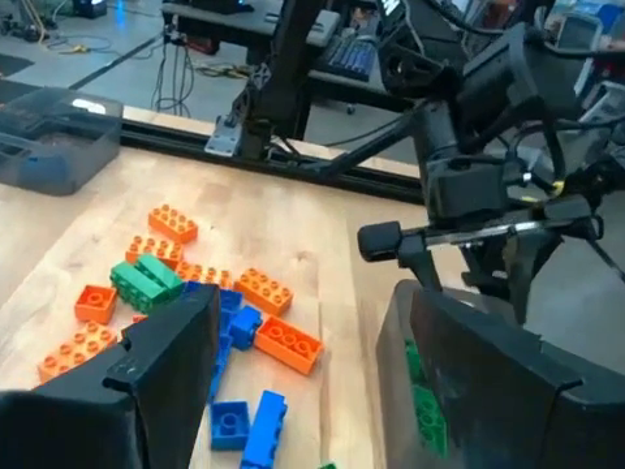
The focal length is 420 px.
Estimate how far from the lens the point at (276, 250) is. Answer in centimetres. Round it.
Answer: 59 centimetres
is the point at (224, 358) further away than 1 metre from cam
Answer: No
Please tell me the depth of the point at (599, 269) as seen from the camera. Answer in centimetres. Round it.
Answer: 270 centimetres
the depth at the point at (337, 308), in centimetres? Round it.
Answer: 53 centimetres
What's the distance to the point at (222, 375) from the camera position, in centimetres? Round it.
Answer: 40 centimetres
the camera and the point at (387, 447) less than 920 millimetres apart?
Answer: Yes
